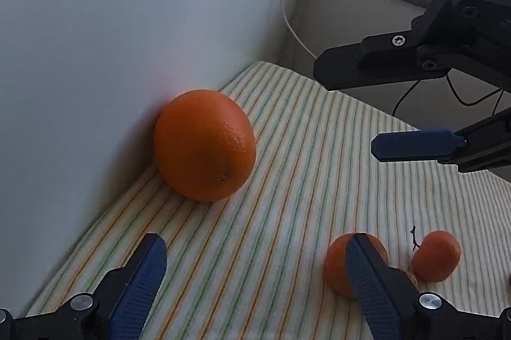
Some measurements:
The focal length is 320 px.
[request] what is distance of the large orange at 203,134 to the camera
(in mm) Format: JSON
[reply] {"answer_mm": 170}
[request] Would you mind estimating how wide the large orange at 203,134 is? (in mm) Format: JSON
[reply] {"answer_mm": 60}
